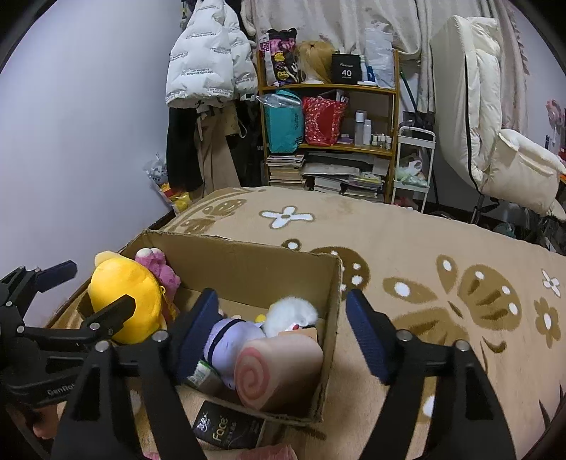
### If I'm looking through this camera, how far away is the yellow plush @ (125, 277)?
Options: 0.166 meters | 0.233 meters
0.166 meters

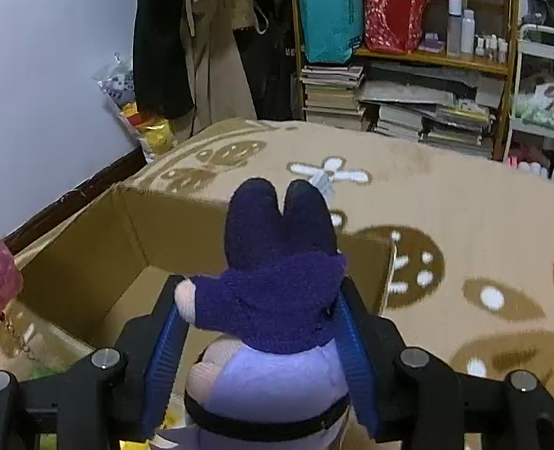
### If I'm looking through this camera, how far away is the bed cover @ (537, 273)?
Options: 0.337 meters | 0.479 meters | 0.236 meters
0.337 meters

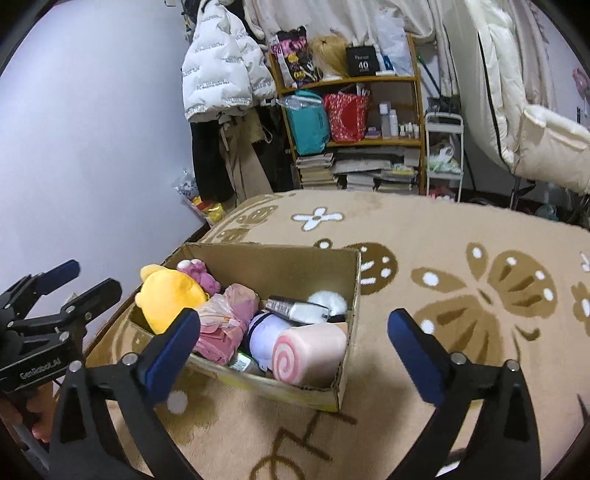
### If I'm looking through this camera, how far away is the pink swirl-roll cushion @ (310, 353)?
Options: 0.451 meters | 0.104 meters | 0.276 meters | 0.169 meters
0.169 meters

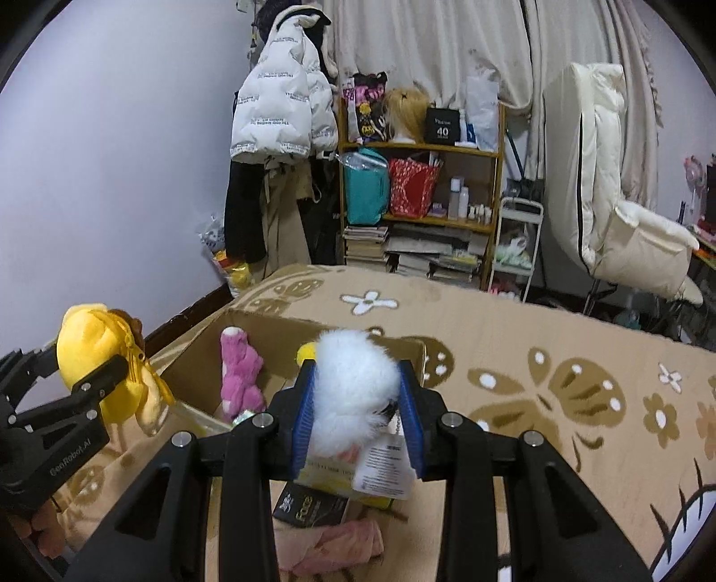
### If I'm looking through this camera, how far away is the fluffy white plush @ (354, 385)?
Options: 0.094 meters | 0.054 meters
0.094 meters

